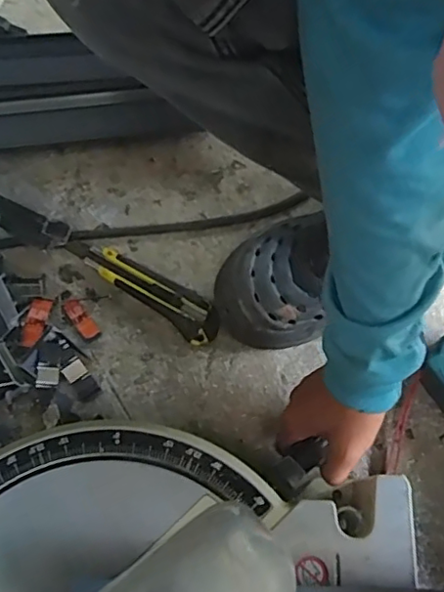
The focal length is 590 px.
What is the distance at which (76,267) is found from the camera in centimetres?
59.9

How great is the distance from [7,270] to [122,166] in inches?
6.53

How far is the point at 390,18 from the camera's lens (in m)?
0.264

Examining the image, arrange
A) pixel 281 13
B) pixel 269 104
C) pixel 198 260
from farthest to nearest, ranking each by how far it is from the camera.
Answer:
pixel 198 260, pixel 269 104, pixel 281 13

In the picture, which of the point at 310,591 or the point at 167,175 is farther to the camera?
the point at 167,175

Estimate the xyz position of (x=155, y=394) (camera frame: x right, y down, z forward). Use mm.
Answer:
(-63, 93, 553)

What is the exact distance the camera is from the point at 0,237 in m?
0.604

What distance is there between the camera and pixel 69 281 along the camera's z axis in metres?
0.595

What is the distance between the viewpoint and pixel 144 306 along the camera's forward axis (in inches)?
23.06

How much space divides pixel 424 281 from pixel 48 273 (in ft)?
1.236

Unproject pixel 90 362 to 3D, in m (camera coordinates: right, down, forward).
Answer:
(-0.126, 0.064, 0.561)

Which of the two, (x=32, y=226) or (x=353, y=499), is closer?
(x=353, y=499)

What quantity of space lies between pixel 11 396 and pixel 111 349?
101 mm

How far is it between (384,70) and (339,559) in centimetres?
33.3

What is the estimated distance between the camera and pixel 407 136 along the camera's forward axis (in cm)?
29.8

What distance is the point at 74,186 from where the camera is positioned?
0.644m

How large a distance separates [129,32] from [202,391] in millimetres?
339

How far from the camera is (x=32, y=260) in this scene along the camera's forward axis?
609 millimetres

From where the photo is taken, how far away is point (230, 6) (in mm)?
284

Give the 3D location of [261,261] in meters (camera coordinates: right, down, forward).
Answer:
(0.036, -0.031, 0.555)

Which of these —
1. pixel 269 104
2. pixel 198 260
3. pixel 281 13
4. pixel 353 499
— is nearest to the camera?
pixel 281 13

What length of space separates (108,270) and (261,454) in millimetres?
231
